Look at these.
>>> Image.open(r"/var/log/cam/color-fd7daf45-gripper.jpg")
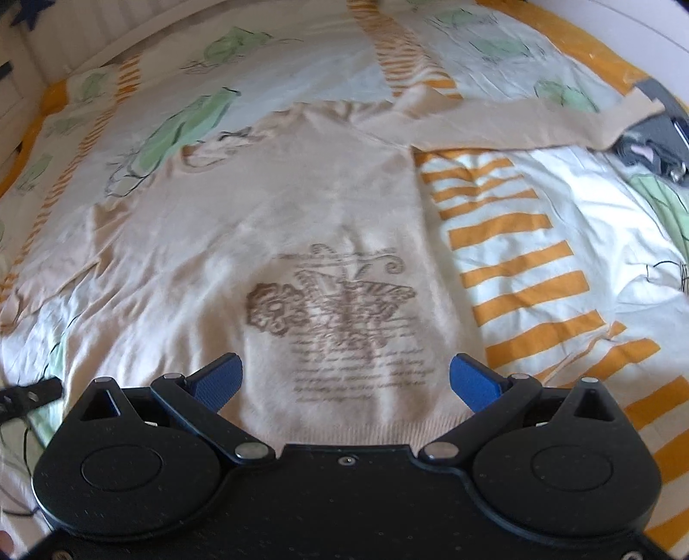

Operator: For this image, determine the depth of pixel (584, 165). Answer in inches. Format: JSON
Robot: {"value_in": 9.4}
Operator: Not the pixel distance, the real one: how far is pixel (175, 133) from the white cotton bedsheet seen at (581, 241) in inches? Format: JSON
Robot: {"value_in": 23.3}
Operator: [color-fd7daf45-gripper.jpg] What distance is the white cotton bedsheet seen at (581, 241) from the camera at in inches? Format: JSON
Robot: {"value_in": 8.1}
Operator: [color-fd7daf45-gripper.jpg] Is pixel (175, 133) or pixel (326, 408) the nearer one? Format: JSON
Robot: {"value": "pixel (326, 408)"}
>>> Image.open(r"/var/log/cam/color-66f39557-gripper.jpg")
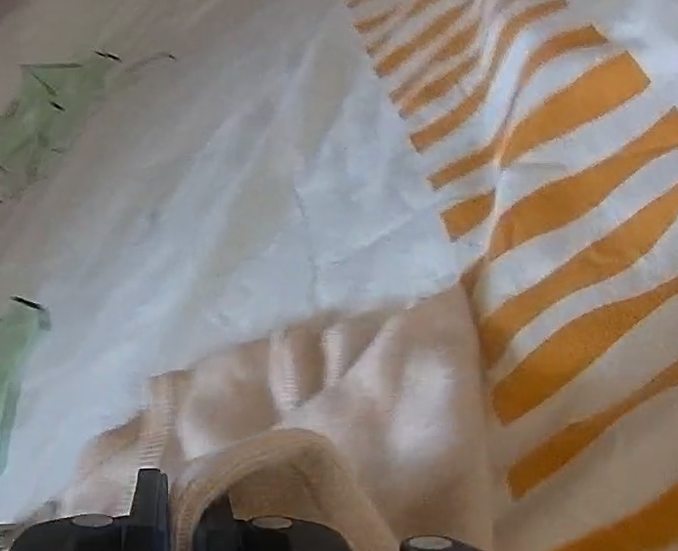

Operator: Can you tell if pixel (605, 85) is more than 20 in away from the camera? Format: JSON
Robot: {"value": false}
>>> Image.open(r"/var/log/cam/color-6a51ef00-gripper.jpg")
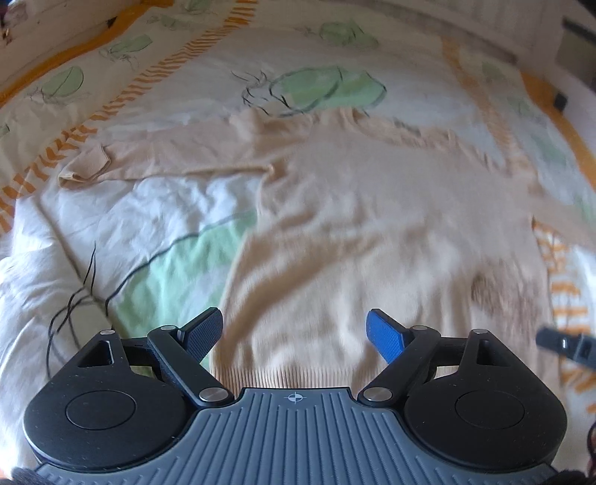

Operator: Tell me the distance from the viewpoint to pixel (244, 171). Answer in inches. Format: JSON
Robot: {"value_in": 12.9}
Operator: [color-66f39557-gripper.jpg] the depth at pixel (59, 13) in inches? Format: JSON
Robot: {"value_in": 34.2}
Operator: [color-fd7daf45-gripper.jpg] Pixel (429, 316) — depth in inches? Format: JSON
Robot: {"value_in": 8.0}
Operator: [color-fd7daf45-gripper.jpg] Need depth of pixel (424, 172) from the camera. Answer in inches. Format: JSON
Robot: {"value_in": 11.2}
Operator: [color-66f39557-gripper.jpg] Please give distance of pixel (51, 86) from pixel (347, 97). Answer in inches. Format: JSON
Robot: {"value_in": 24.5}
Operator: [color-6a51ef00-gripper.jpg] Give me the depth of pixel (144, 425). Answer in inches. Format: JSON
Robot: {"value_in": 1.8}
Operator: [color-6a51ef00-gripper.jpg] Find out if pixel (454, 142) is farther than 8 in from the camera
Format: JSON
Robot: {"value": true}
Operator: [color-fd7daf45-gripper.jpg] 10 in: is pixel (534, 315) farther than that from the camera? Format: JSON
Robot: {"value": false}
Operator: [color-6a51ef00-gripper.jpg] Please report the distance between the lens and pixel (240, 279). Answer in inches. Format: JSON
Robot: {"value_in": 8.9}
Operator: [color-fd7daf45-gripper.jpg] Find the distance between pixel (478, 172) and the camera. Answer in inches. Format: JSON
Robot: {"value_in": 10.6}
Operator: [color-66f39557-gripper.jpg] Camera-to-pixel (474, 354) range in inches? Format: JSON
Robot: {"value_in": 8.2}
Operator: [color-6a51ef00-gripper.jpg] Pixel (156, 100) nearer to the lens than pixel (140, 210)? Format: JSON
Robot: {"value": false}
